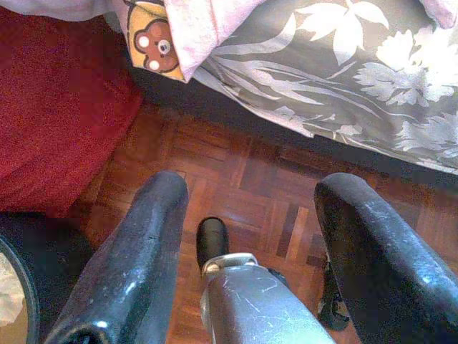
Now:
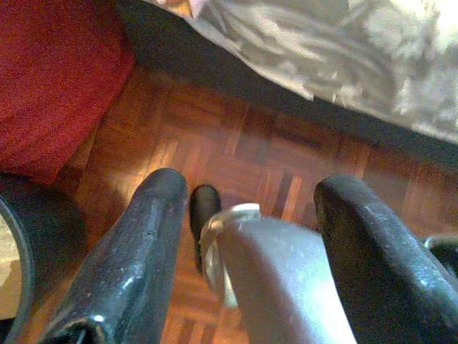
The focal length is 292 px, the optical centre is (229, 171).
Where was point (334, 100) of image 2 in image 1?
[335, 137]
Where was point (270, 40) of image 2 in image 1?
[265, 88]
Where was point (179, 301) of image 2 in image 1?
[185, 333]
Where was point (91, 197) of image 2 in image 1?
[101, 229]
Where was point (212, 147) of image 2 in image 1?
[217, 179]
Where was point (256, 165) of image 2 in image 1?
[261, 197]
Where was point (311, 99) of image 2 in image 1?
[312, 136]
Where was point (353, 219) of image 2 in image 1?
on the gripper
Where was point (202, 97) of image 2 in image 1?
[207, 130]
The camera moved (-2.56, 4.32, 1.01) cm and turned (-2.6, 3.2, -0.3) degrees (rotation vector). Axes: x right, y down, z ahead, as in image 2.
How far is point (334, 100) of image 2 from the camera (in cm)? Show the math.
Same point in image 1: (335, 137)
Lens distortion: small
Without the rotation = (335, 137) rotated by (2.6, -3.2, 0.3) degrees = (318, 125)
Parallax in y = 125 − 100 = 25 px
Pixels from centre = 125 − 171 = -46 px
Depth = (focal length × move down − pixels from centre × move ahead) / parallax = (292 × 4.32 − (-46) × 1.01) / 25 = (1261.44 − (-46.46)) / 25 = 1307.9 / 25 = 52.3 cm
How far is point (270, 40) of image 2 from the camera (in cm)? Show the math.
Same point in image 1: (265, 88)
Lens distortion: small
Without the rotation = (265, 88) rotated by (2.6, -3.2, 0.3) degrees = (249, 74)
Parallax in y = 74 − 40 = 34 px
Pixels from centre = 74 − 171 = -97 px
Depth = (focal length × move down − pixels from centre × move ahead) / parallax = (292 × 4.32 − (-97) × 1.01) / 34 = (1261.44 − (-97.97)) / 34 = 1359.41 / 34 = 40.0 cm
